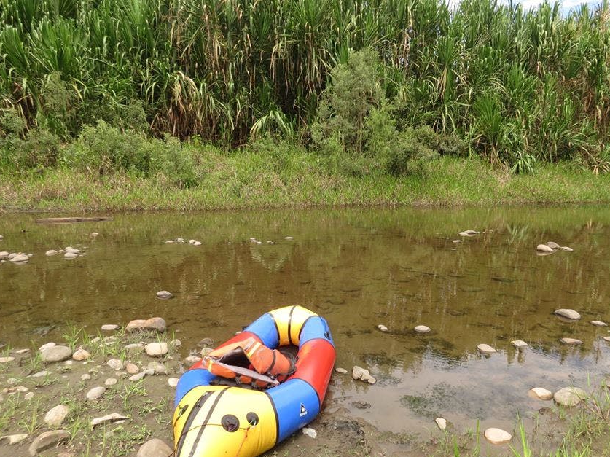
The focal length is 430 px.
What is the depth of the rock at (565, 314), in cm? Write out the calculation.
Edges: (555, 310), (580, 318)
Physical size ≈ 26.3 cm
Size in pixels = sqrt((580 - 555)^2 + (318 - 310)^2) = 26 px
Depth = focal length * physical size / size in pixels = 430 * 26.3 / 26 = 435.0 cm
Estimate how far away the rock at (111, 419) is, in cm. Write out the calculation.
Edges: (90, 425), (127, 416)
Physical size ≈ 21.7 cm
Size in pixels = sqrt((127 - 90)^2 + (425 - 416)^2) = 38 px
Depth = focal length * physical size / size in pixels = 430 * 21.7 / 38 = 245.6 cm
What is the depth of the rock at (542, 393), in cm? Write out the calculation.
Edges: (529, 390), (553, 397)
Physical size ≈ 16.3 cm
Size in pixels = sqrt((553 - 529)^2 + (397 - 390)^2) = 25 px
Depth = focal length * physical size / size in pixels = 430 * 16.3 / 25 = 280.4 cm
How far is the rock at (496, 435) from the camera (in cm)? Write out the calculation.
Edges: (483, 435), (512, 437)
Physical size ≈ 16.1 cm
Size in pixels = sqrt((512 - 483)^2 + (437 - 435)^2) = 29 px
Depth = focal length * physical size / size in pixels = 430 * 16.1 / 29 = 238.7 cm
